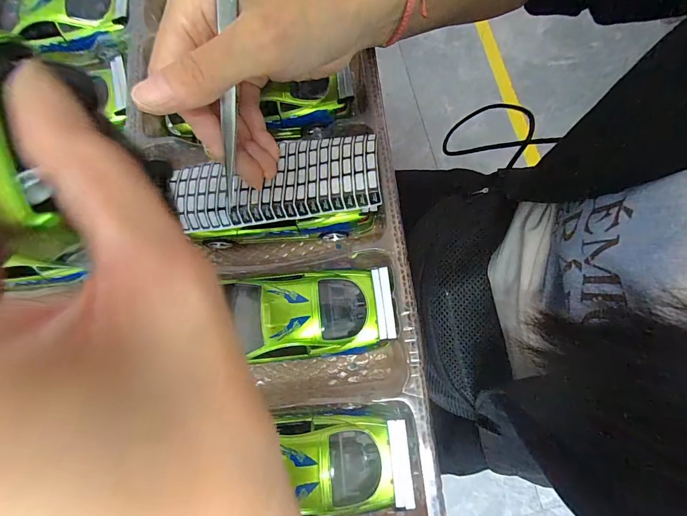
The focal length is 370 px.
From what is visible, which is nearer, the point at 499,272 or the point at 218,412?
the point at 218,412

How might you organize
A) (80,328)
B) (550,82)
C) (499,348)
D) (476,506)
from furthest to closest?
(550,82) → (476,506) → (499,348) → (80,328)

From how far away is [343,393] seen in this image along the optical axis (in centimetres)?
23.2

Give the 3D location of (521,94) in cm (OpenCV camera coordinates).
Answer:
(55.9, -51.2, 116.0)

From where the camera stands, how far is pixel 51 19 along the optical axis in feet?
0.844

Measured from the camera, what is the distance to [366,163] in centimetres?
20.4

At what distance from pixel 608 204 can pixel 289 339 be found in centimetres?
21.5

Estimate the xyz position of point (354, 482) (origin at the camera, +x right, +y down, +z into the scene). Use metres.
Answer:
(0.006, 0.120, 0.197)

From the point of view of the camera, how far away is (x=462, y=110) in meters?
1.160

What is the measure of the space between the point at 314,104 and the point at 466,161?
948 millimetres

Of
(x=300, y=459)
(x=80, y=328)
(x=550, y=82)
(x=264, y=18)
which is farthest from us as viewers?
(x=550, y=82)

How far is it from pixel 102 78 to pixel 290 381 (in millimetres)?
241

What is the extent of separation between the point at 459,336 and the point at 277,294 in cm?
24.5

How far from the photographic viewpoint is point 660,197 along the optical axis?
197 mm

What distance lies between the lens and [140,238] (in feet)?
0.264

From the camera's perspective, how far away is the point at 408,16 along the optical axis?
21.7 centimetres

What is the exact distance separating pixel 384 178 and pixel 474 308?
22.2 centimetres

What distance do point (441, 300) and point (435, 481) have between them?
237mm

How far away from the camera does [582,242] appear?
0.252m

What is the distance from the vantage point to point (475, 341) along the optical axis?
0.375 metres

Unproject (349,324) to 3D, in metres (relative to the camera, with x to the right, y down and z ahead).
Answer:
(0.003, 0.040, 0.224)

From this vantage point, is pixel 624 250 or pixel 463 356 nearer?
pixel 624 250

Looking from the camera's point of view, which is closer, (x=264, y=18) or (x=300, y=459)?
(x=264, y=18)
